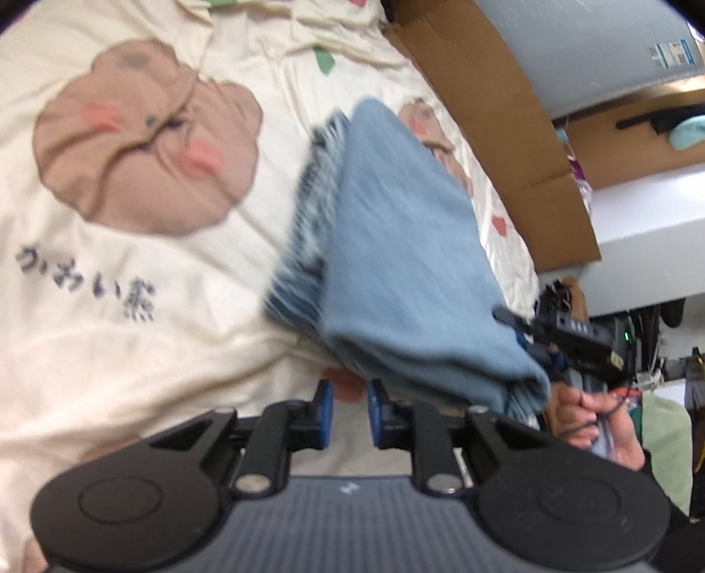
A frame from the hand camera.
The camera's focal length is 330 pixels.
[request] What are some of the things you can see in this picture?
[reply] Blue fabric, printed sheet, cardboard, a hand, grippers
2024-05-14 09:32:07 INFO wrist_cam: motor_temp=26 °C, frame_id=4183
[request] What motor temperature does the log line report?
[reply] The log line reports a motor temperature of 26 °C.
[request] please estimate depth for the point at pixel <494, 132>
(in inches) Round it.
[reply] 26 inches
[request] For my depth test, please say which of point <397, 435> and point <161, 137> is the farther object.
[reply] point <161, 137>
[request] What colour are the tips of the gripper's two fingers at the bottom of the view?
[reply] The fingertips are blue.
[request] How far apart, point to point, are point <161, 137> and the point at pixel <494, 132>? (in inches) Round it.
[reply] 29 inches
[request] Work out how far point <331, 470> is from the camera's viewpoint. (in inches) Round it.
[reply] 10 inches
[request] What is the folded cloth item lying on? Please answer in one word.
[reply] Sheet
